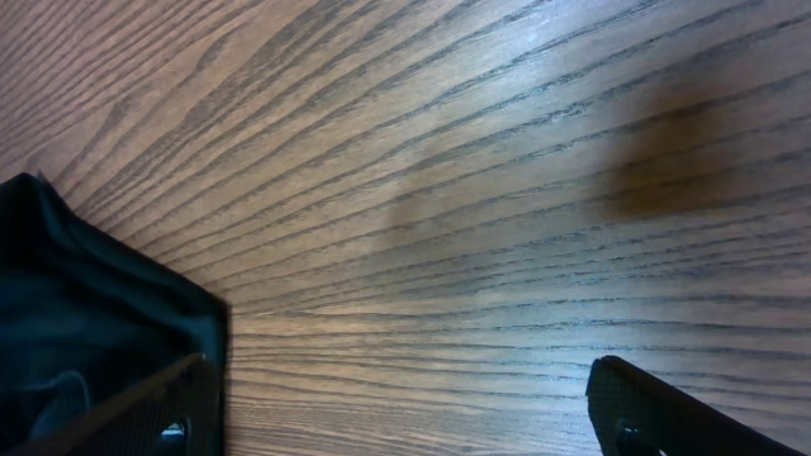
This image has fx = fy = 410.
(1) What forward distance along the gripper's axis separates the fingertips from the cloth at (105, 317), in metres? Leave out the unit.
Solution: 0.12
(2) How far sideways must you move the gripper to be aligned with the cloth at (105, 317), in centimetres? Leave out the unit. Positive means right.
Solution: -18
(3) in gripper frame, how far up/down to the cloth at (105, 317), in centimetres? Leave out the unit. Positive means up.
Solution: -8
